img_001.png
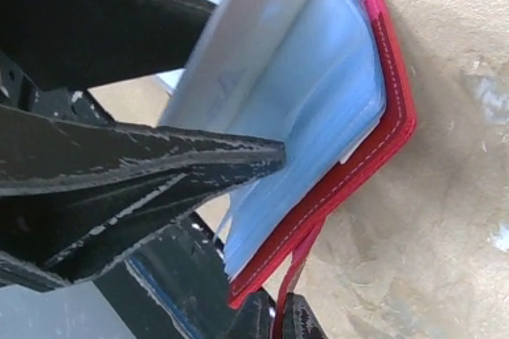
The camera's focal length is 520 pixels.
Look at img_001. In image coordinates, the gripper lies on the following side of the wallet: left.
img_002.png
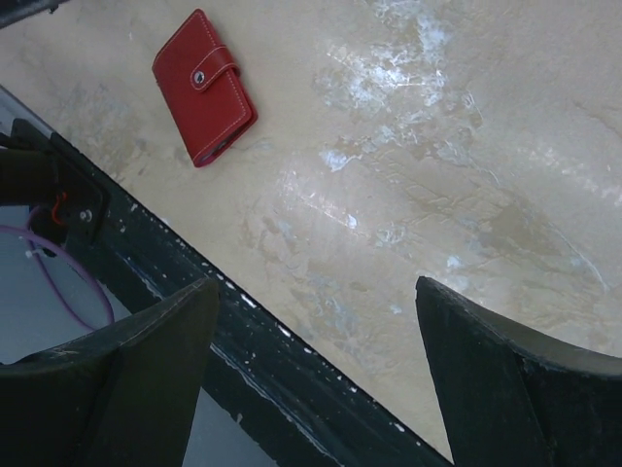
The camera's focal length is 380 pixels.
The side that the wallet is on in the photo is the left.
